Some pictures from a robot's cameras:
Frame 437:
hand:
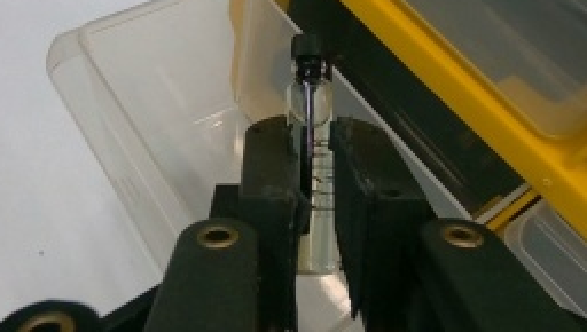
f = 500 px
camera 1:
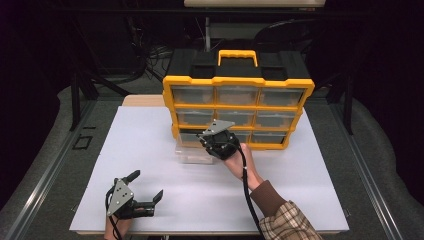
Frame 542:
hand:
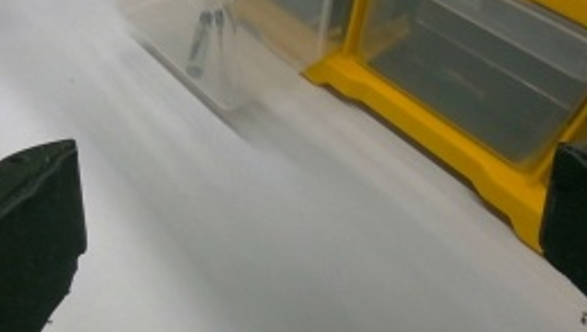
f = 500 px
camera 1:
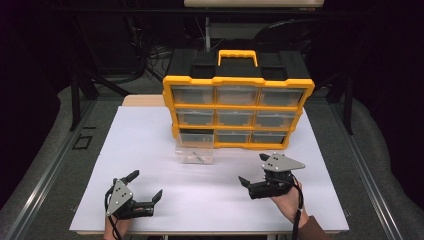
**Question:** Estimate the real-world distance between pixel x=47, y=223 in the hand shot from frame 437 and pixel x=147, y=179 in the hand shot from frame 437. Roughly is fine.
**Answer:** 12 cm.

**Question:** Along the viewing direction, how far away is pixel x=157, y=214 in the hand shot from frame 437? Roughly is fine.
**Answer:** 13 cm.

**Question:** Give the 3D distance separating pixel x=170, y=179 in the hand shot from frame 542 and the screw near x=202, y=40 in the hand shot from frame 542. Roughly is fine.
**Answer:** 7 cm.

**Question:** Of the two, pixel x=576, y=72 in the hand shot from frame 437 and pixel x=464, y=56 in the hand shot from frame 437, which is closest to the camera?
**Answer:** Pixel x=576, y=72 in the hand shot from frame 437.

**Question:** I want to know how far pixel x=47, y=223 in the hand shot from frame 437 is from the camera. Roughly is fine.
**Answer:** 22 cm.

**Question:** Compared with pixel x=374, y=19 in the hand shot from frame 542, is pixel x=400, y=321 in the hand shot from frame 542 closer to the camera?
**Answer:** Yes.

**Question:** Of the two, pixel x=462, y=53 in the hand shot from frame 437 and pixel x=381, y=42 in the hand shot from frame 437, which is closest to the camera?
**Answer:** Pixel x=462, y=53 in the hand shot from frame 437.

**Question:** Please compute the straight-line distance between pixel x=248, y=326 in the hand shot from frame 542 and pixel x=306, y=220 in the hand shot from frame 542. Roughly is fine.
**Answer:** 6 cm.

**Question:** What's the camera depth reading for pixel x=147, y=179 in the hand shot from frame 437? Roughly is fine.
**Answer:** 13 cm.

